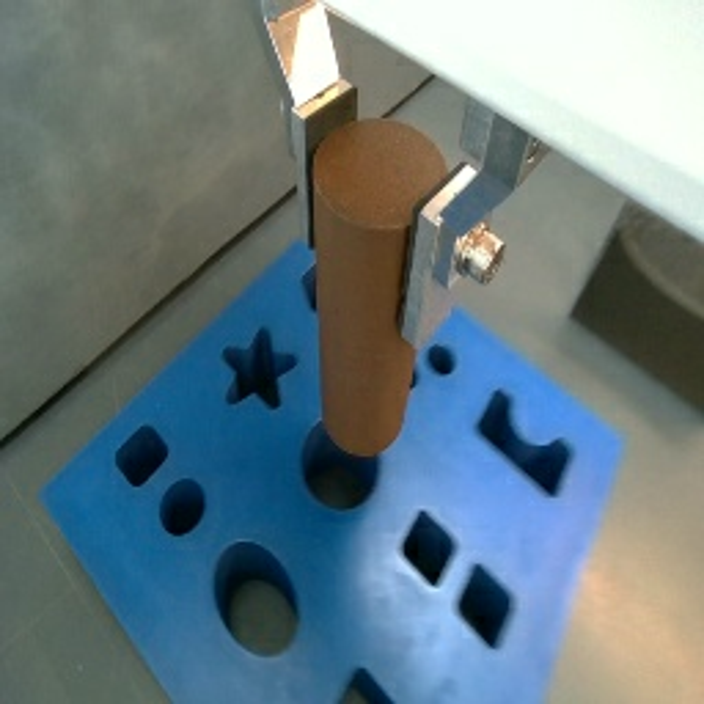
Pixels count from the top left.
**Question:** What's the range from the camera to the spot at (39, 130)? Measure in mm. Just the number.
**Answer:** 278

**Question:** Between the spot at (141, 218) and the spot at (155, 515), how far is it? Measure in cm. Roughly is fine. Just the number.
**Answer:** 18

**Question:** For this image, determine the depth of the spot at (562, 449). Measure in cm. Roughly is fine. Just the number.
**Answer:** 25

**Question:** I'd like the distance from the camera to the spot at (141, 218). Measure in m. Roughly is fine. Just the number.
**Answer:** 0.32

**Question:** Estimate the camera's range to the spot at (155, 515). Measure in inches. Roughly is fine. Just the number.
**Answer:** 8

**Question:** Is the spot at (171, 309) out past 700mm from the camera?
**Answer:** no

